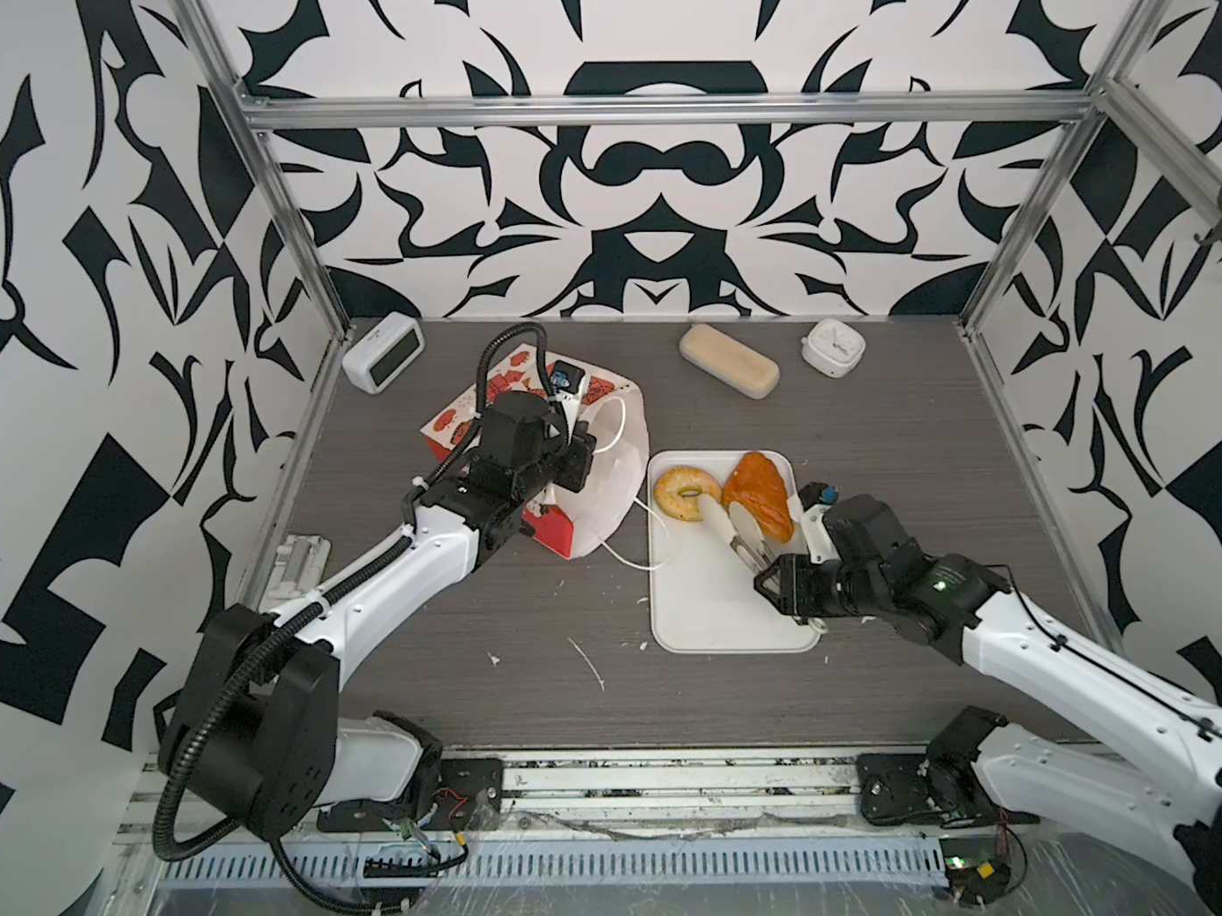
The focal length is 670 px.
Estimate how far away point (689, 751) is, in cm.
78.8
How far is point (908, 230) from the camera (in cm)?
114.2
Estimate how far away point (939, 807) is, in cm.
72.2
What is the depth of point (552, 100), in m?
0.958
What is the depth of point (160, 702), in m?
0.801
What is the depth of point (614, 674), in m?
0.844
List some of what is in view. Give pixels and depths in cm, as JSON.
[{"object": "small electronics board", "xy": [978, 871], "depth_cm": 71.0}, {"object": "white digital alarm clock", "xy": [393, 346], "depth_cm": 110.0}, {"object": "beige oblong sponge block", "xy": [729, 361], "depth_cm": 112.7}, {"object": "small white lidded container", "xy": [830, 346], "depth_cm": 115.3}]
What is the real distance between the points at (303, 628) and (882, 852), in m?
0.655
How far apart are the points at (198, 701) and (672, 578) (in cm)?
58.4
